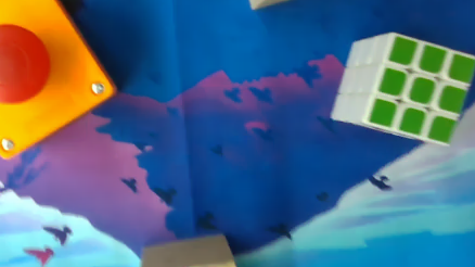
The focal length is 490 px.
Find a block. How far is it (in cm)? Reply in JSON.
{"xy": [407, 78], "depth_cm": 28.6}
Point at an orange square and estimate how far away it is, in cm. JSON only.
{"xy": [16, 123], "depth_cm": 26.8}
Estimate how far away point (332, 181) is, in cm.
34.8
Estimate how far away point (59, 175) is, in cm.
33.5
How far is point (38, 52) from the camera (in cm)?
24.5
